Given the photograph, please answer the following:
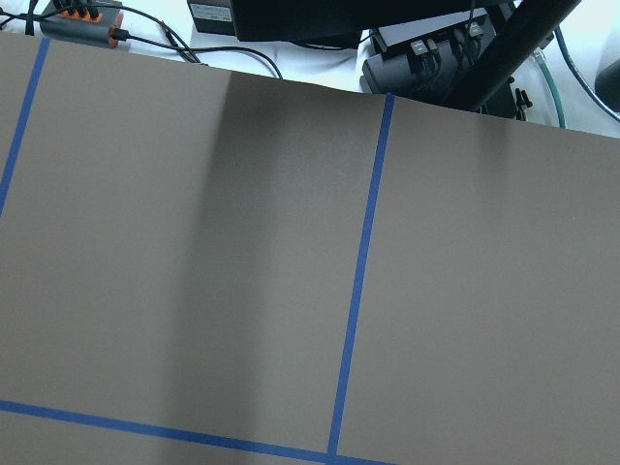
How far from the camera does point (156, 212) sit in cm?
49.1

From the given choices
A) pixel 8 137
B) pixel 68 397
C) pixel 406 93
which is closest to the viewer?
pixel 68 397

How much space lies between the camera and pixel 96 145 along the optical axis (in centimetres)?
49.7

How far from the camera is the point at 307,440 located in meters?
0.47

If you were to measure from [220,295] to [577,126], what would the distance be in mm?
555

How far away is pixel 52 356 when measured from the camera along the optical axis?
46.7 cm

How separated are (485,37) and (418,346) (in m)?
0.41

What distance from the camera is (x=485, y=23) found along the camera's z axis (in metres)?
0.59

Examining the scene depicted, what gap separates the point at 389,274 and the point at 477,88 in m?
0.24

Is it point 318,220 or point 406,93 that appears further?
point 406,93

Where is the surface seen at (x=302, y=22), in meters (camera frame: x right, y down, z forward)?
(-0.008, -0.220, 0.472)

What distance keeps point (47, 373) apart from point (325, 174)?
0.36m

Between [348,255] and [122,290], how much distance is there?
0.25 metres

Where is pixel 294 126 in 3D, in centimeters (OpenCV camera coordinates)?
(-1.8, -11.9, 50.9)

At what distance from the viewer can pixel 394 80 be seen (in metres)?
0.59

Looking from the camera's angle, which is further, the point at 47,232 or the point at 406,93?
the point at 406,93

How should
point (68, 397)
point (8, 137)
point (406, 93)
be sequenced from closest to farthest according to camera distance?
point (68, 397) < point (8, 137) < point (406, 93)

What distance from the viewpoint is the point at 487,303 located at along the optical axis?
494mm

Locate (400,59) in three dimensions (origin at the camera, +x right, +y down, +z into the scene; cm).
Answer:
(12.0, -22.8, 59.4)

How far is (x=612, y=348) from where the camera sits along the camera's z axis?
0.49 metres

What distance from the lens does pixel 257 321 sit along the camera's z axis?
481 mm

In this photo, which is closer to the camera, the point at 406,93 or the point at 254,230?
the point at 254,230

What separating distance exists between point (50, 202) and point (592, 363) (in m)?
0.62
